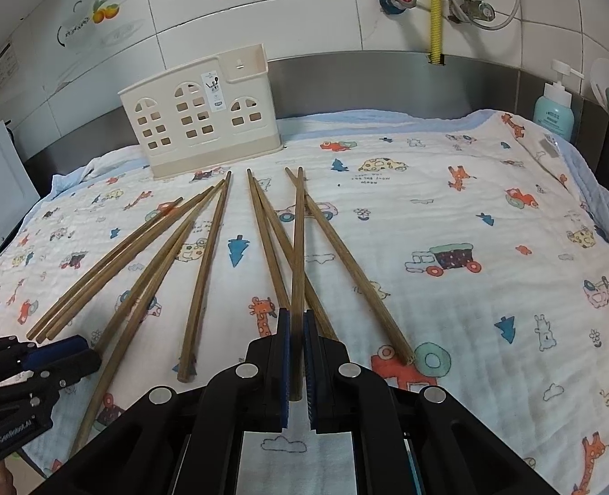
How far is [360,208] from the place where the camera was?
0.769 feet

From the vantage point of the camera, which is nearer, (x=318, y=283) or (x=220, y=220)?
(x=318, y=283)

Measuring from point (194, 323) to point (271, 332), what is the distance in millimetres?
52

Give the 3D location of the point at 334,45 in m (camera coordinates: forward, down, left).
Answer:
(0.353, -0.319, -0.051)

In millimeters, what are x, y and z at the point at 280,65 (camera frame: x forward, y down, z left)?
(358, -278, 34)

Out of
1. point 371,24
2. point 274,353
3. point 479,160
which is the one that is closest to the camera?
point 274,353

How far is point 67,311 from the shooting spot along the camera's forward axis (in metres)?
0.180

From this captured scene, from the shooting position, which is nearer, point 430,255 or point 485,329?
point 485,329

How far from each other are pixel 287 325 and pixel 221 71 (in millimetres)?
289

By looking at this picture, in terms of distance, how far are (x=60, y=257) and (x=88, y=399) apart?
228 mm

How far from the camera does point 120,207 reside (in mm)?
311

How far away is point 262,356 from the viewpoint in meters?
0.090

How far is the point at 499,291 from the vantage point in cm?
15.2

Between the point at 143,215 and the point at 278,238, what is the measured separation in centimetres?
18.0

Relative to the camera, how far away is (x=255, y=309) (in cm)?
17.3

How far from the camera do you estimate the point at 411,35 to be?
328 millimetres

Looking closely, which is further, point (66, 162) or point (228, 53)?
point (66, 162)

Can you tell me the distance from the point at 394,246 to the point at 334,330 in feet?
0.264

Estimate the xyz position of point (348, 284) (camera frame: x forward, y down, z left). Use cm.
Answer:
(17.8, 2.4, -2.9)

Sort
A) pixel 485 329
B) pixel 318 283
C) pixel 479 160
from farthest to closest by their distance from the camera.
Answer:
pixel 479 160 > pixel 318 283 > pixel 485 329

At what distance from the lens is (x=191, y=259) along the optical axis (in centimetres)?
21.4

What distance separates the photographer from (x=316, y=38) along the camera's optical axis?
34.3cm

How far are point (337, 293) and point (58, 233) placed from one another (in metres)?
0.415
